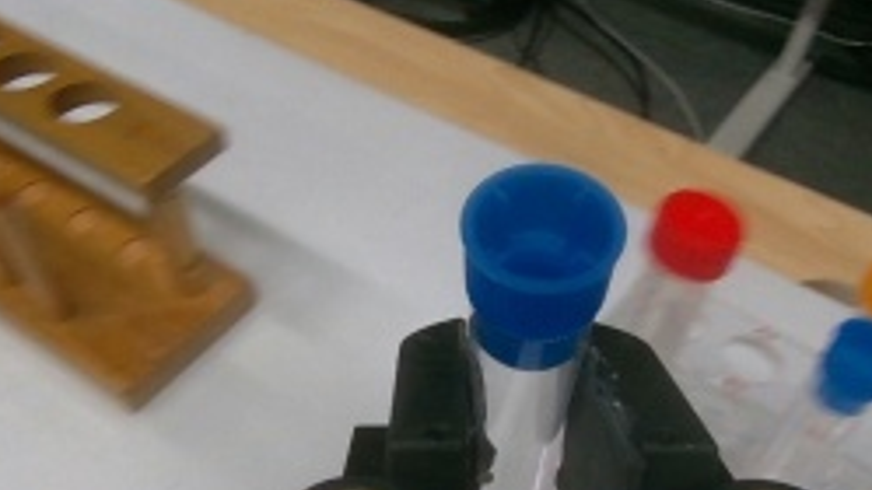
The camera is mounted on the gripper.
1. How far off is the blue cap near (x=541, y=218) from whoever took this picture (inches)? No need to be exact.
About 3 in
